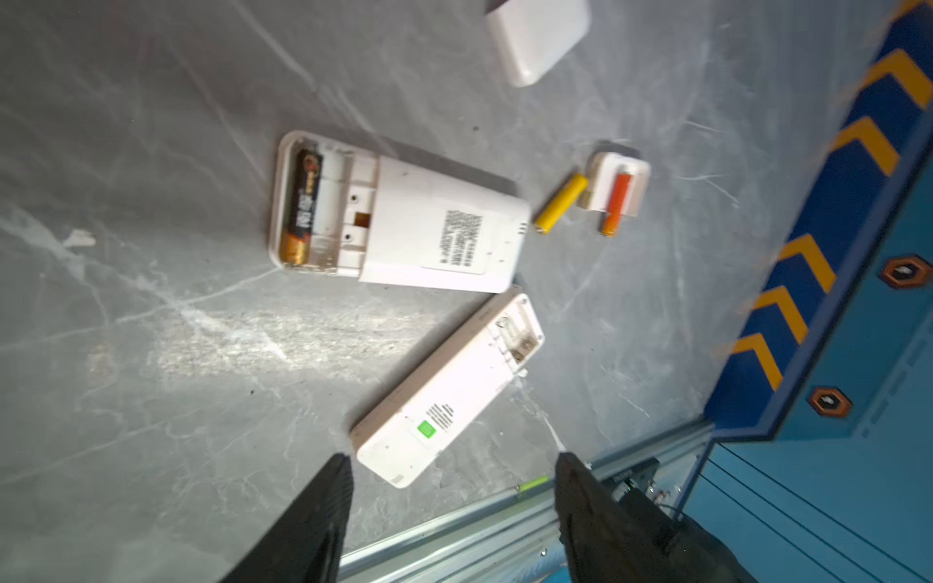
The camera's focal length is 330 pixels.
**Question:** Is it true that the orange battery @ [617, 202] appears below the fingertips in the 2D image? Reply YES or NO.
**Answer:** NO

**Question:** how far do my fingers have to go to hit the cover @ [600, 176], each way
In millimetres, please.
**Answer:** right: 100, then up: 51, then forward: 163

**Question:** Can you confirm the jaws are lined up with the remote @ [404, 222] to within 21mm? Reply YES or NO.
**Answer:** NO

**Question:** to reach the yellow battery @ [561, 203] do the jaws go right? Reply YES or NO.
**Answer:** YES

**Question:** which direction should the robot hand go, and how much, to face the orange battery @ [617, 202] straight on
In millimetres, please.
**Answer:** right: 120, then up: 33

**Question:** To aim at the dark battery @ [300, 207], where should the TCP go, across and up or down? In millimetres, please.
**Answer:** left: 60, then up: 55

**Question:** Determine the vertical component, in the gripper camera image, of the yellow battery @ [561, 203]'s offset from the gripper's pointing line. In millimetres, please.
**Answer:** up: 39

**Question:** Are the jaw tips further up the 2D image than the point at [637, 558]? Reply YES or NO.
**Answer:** YES

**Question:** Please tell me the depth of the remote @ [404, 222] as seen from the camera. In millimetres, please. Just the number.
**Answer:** 150

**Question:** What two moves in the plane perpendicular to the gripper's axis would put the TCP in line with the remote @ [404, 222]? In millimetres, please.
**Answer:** left: 22, then up: 45

